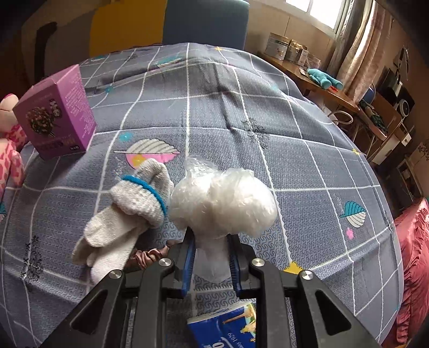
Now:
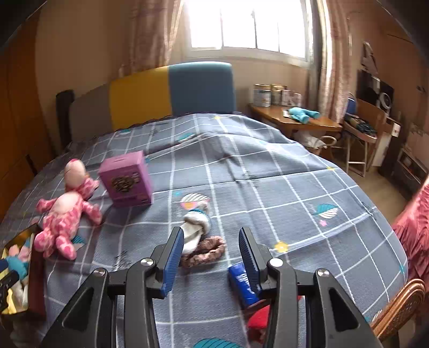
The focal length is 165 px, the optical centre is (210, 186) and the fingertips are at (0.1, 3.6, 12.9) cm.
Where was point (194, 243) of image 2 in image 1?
[121, 256]
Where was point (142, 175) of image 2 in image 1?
[66, 104]
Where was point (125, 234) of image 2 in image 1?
[37, 206]
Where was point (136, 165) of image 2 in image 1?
[54, 87]
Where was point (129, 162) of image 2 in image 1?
[48, 83]
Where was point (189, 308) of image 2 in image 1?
out of view
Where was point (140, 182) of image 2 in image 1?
[63, 117]
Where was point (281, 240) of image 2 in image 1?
[295, 260]
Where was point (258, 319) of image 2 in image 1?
out of view
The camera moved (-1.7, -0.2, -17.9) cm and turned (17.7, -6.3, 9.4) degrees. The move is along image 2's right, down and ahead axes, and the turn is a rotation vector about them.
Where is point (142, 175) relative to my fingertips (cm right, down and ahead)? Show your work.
Match in image 1: (66, 104)
Lens distortion: too large to triangulate
Depth ≈ 32.8 cm
Right of the camera ≈ -14.4 cm
Down from the camera ≈ -2.4 cm
Offset = (right, down, depth) − fingertips = (-14.4, -2.4, 32.8) − (0.1, 3.6, 12.9) = (-14.5, -6.0, 19.9) cm
Would closing now pinch that exact spot? no
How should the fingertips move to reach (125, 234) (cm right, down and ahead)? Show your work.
Match in image 1: (37, 206)
Lens distortion: too large to triangulate
Depth ≈ 30.7 cm
Right of the camera ≈ -18.2 cm
Down from the camera ≈ 10.0 cm
Offset = (right, down, depth) − fingertips = (-18.2, 10.0, 30.7) − (0.1, 3.6, 12.9) = (-18.3, 6.4, 17.8) cm
Would closing now pinch that exact spot? no
